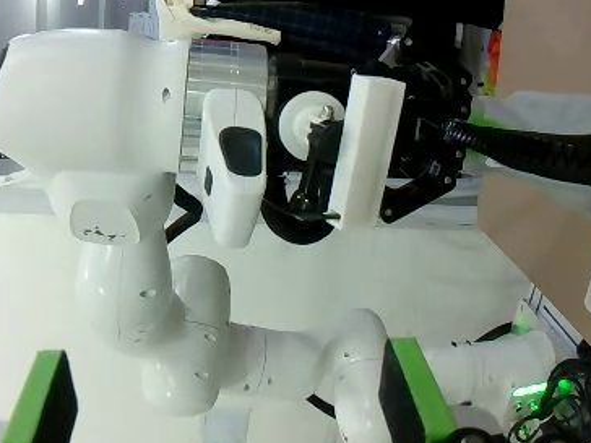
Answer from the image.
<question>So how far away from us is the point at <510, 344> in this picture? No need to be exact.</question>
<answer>97 cm</answer>
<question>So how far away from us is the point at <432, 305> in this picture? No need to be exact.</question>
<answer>213 cm</answer>
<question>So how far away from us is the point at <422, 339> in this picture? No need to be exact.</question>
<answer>219 cm</answer>
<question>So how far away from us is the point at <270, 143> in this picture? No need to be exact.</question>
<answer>33 cm</answer>
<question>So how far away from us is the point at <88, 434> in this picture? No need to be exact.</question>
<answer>209 cm</answer>
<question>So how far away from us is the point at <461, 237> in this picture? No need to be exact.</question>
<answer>204 cm</answer>
